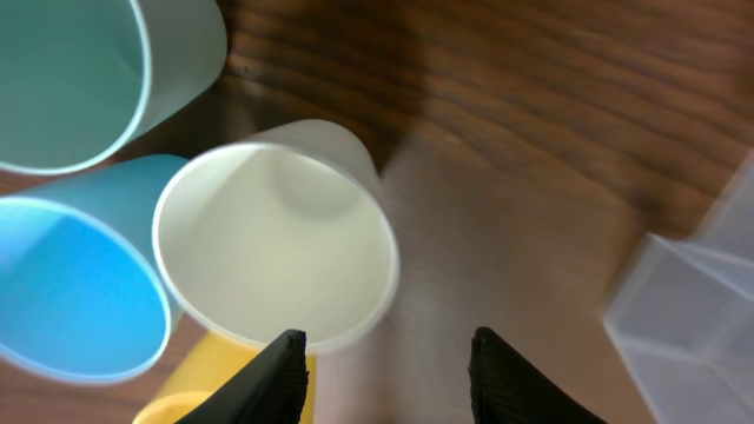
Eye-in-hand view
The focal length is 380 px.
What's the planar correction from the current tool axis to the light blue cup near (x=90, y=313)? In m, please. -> Left: 0.122 meters; down: 0.036 meters.
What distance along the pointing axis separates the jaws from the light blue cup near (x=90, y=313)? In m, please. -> Roughly 0.054 meters.
